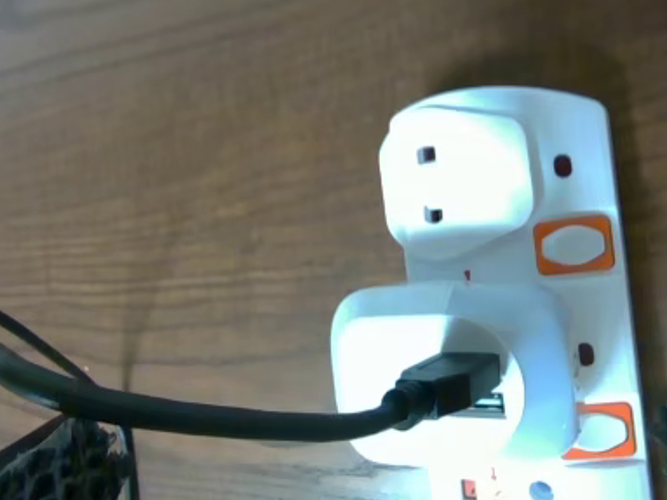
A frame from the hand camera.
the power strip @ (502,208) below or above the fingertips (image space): above
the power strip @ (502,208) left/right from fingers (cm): right: 3.9
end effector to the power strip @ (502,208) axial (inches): 3.2
